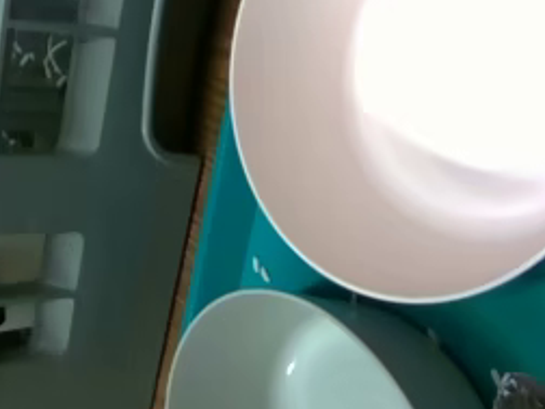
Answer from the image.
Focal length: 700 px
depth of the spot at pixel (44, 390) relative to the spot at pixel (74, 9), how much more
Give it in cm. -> 4.7
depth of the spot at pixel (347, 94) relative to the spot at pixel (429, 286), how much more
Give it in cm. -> 4.8
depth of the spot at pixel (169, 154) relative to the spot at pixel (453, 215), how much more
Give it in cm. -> 8.7
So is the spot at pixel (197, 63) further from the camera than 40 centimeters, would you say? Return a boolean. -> false
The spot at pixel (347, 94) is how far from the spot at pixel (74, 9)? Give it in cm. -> 11.0
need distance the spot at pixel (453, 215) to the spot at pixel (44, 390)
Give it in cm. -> 19.6
